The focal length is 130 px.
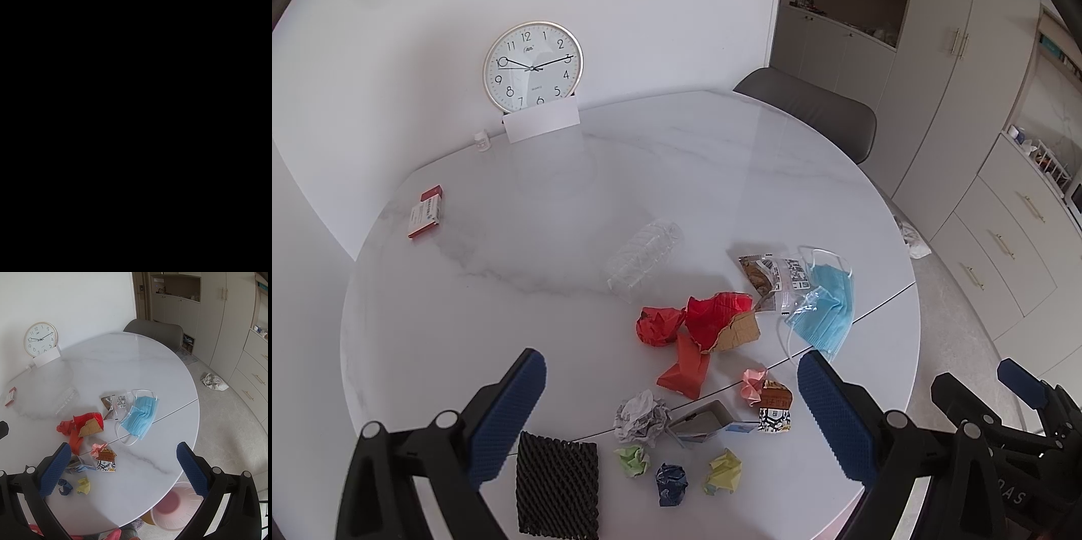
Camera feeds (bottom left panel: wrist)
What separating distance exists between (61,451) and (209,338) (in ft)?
6.669

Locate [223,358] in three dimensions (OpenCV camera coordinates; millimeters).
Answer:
(1262, -651, 1364)

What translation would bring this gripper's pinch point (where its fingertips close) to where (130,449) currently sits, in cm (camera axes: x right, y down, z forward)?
(0.1, 8.4, 21.5)

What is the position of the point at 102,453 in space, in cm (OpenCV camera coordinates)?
(-8.2, 12.7, 31.3)

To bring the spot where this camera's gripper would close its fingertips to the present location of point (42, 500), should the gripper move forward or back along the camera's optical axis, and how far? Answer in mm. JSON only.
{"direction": "back", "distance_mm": 90}

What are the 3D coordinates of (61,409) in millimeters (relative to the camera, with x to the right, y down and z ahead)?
(-279, 15, 434)

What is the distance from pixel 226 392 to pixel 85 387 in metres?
1.763

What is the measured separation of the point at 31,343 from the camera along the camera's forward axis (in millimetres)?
559

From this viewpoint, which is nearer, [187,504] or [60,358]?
[187,504]

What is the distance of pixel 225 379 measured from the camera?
1.480 metres

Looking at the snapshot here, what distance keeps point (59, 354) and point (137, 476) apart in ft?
2.744

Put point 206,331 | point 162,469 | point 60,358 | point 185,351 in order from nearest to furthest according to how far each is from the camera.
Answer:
1. point 162,469
2. point 60,358
3. point 206,331
4. point 185,351

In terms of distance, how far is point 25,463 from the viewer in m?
0.297

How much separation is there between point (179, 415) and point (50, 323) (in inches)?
35.29

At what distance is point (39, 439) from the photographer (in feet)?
1.178

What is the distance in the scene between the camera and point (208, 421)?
3.943 ft

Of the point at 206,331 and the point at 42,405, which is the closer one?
the point at 42,405

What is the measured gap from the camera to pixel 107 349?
683 mm

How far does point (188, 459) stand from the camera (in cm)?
8.7

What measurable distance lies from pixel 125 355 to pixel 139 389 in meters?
0.258

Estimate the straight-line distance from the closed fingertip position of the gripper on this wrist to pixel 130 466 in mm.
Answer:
223

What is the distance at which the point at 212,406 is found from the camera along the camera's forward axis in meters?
1.305

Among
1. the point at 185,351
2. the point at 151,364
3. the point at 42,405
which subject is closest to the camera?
the point at 42,405

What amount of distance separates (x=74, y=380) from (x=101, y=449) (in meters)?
0.364

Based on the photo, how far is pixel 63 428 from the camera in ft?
1.126

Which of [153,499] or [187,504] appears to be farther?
[187,504]

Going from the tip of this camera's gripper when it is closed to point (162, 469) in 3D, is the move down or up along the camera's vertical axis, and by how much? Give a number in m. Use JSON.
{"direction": "down", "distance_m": 0.131}
